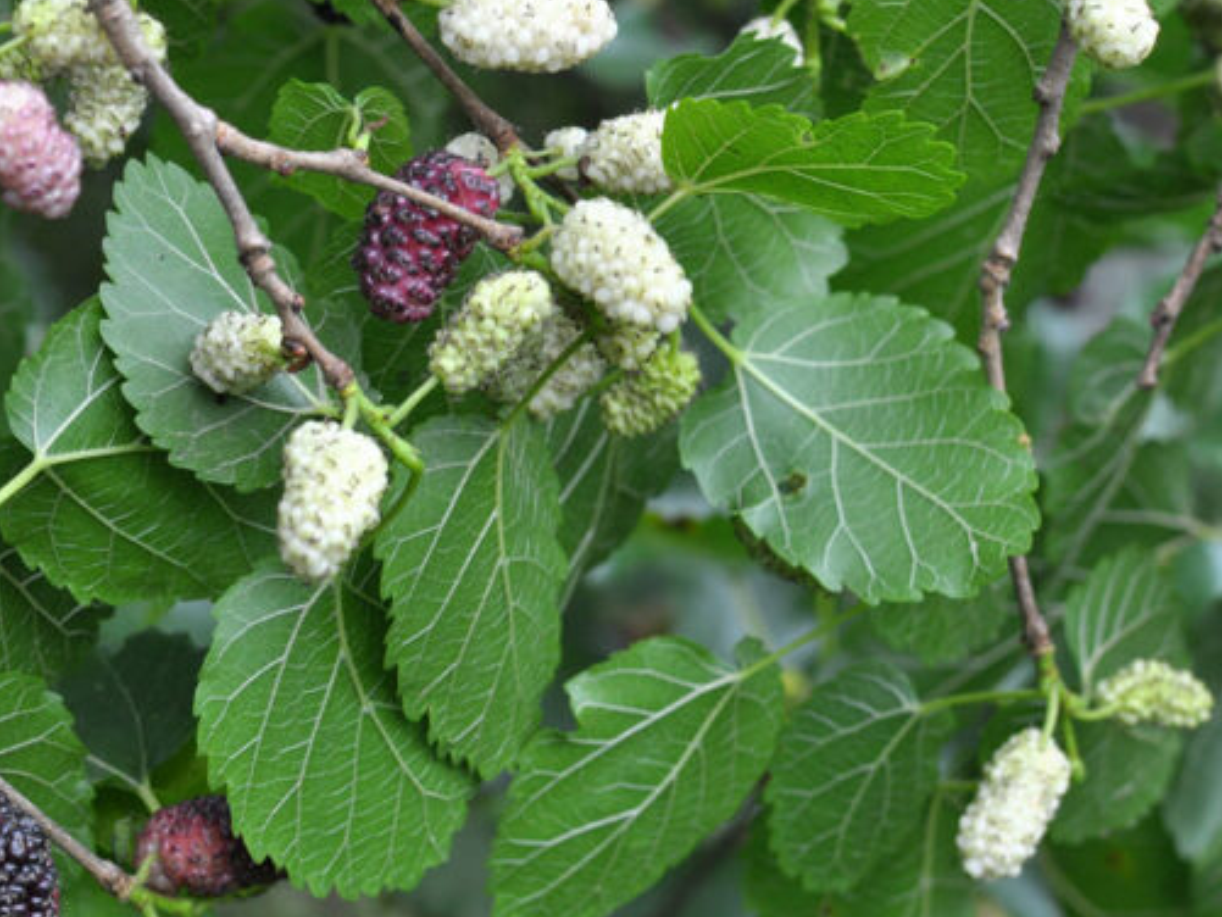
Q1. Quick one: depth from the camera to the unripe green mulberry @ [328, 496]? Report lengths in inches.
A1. 13.7

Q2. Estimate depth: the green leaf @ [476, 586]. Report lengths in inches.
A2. 15.1

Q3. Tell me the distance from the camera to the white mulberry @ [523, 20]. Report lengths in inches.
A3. 14.1

